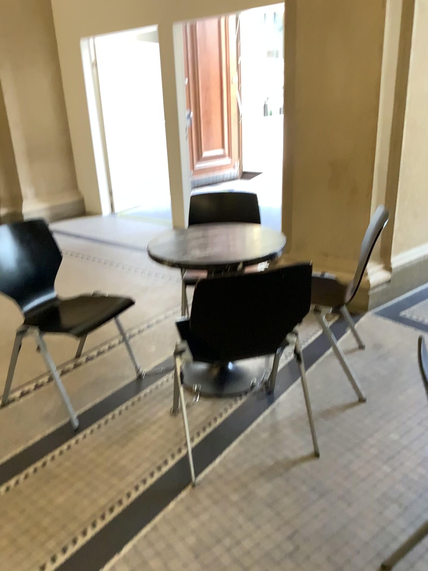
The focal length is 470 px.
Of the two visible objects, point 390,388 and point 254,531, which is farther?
point 390,388

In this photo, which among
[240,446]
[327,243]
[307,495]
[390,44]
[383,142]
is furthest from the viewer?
[327,243]

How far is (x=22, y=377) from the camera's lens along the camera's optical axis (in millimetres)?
2578

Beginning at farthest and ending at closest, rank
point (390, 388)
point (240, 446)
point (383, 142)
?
point (383, 142), point (390, 388), point (240, 446)

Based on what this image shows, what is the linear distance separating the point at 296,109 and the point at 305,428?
2008mm

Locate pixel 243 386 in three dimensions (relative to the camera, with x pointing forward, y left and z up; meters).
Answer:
(2.34, -0.14, -0.50)

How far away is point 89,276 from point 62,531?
259 centimetres

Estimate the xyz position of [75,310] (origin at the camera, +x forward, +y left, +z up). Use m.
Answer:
(2.43, 0.71, -0.13)

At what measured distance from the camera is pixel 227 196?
2.75 m

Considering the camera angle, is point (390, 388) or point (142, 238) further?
point (142, 238)

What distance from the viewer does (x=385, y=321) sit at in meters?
2.94

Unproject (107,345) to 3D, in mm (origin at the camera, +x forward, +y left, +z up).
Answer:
(2799, 637, -365)

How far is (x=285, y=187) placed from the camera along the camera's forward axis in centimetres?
333

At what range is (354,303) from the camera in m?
3.06

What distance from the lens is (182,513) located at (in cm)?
165

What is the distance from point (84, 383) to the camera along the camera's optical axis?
7.96 feet

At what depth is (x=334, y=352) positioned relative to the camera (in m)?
2.35

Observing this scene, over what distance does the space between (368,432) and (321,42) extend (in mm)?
2195

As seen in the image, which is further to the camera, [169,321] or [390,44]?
[169,321]

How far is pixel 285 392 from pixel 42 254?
1.37m

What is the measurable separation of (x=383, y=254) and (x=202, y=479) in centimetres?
200

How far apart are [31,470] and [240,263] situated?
46.3 inches

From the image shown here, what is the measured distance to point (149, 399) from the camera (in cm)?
230
